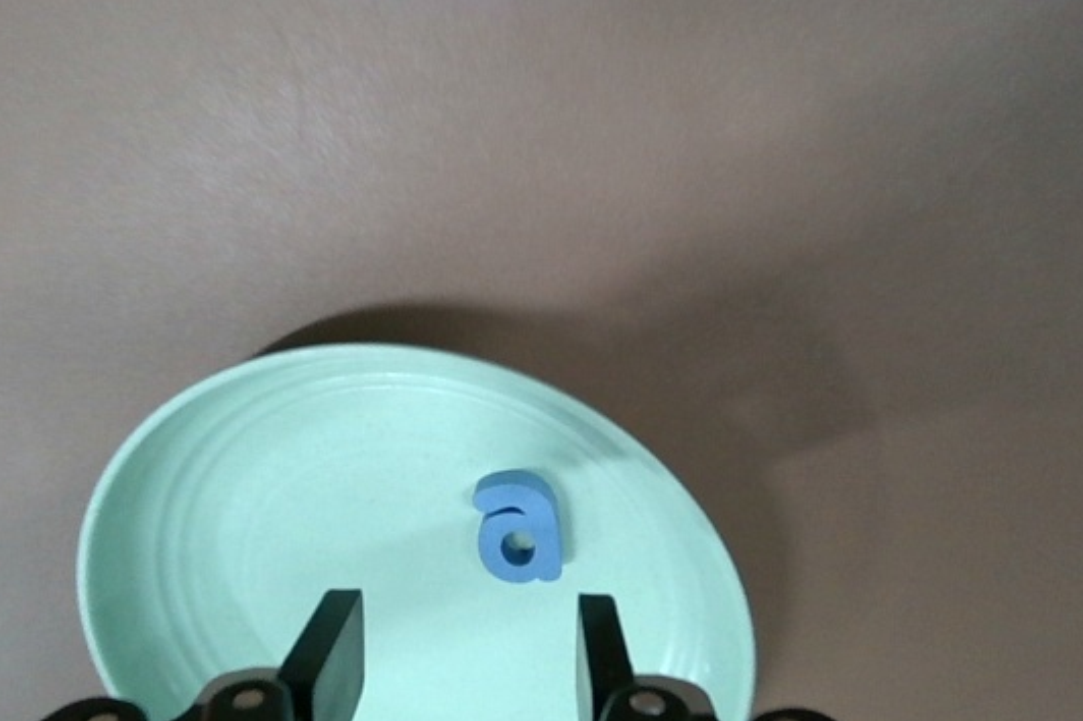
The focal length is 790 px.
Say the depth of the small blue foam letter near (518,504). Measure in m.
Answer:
Roughly 0.222 m.
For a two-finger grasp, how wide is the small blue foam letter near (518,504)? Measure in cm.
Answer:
2.3 cm
